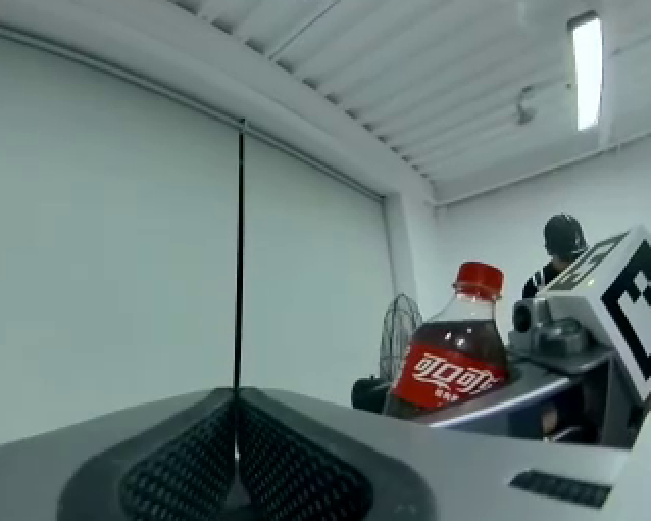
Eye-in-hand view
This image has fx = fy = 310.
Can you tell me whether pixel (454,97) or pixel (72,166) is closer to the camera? Pixel (72,166).
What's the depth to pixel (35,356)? 0.75 meters.
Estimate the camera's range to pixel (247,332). 1.51 meters.
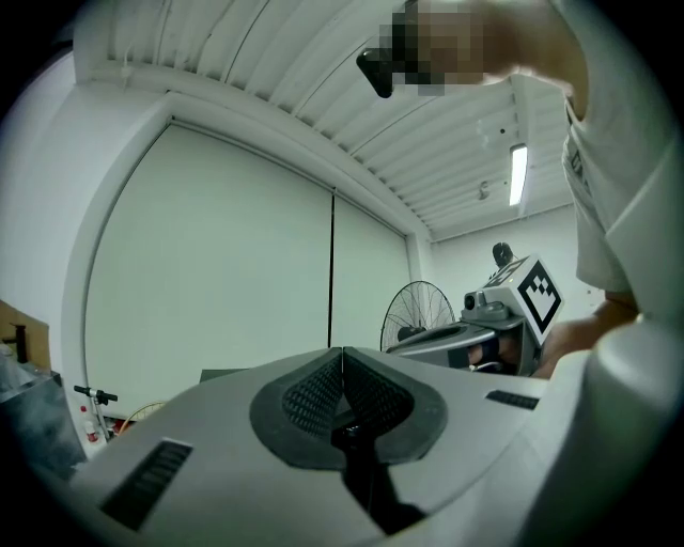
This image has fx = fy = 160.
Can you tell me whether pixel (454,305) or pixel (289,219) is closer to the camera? Pixel (289,219).
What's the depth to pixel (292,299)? 1.17 meters.
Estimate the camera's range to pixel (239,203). 0.99 meters.
